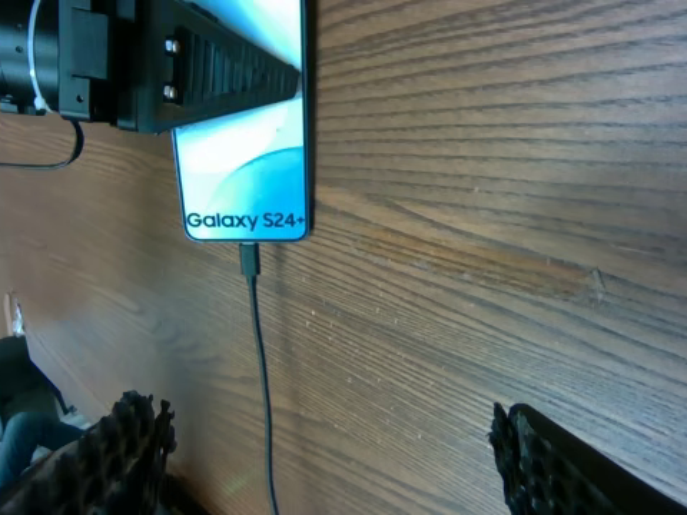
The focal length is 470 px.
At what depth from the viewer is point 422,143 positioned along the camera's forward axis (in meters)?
0.22

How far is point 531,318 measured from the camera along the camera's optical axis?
0.21 meters

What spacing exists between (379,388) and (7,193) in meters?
0.69

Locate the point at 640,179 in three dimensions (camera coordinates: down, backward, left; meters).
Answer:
(-0.029, -0.170, -0.109)

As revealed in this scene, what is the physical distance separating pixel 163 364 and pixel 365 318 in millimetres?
281

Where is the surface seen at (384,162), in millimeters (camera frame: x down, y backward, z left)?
(-49, -240, -21)

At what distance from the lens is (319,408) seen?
321 millimetres

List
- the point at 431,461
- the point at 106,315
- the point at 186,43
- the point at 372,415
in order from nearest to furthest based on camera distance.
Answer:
1. the point at 186,43
2. the point at 431,461
3. the point at 372,415
4. the point at 106,315

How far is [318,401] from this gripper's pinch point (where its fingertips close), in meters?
0.23

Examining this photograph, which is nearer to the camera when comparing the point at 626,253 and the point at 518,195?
the point at 626,253

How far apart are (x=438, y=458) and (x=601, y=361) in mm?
113

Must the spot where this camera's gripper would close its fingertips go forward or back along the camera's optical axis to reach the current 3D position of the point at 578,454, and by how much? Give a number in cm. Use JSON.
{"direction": "back", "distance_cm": 2.4}

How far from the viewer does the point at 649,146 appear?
0.17m

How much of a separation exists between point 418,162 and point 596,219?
8.3cm

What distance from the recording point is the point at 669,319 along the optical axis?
0.17m

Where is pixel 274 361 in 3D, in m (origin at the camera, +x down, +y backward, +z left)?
(0.077, -0.343, 0.051)

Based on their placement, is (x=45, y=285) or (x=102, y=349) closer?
(x=102, y=349)

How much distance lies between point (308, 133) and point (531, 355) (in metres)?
0.17

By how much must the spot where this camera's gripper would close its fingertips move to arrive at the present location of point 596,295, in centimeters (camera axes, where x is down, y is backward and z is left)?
(-1.9, -9.4, -10.3)

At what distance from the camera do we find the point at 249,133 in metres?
0.25

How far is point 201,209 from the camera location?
0.858 ft

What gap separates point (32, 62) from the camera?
201mm

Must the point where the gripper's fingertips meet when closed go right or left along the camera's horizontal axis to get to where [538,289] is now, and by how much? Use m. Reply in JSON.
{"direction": "right", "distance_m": 0.086}

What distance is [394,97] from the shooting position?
0.23 meters

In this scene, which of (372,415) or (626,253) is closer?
(626,253)

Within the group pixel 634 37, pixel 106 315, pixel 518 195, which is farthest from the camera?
pixel 106 315

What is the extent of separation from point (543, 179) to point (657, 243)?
0.05 m
